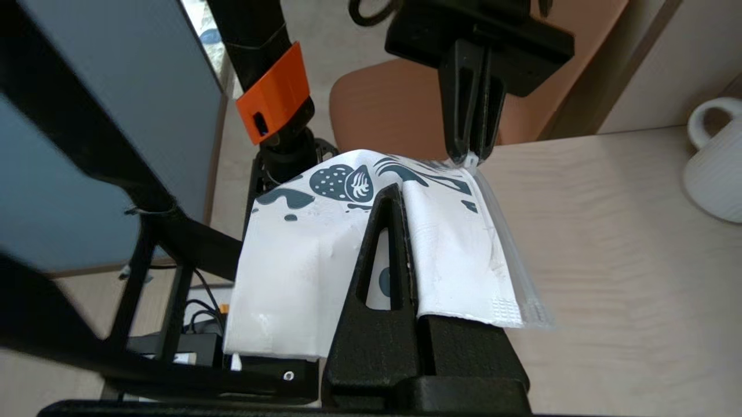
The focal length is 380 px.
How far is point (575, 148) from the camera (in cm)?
44.5
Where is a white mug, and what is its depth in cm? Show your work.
Pixel: (712, 175)
Endpoints: (712, 99), (712, 214)
Span in the image = 214 − 99 = 115 px
True span ≈ 11.8 cm
Distance = focal length × true span / span in the image = 380 × 11.8 / 115 = 39.0 cm
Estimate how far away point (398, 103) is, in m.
0.982
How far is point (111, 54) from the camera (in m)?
0.852
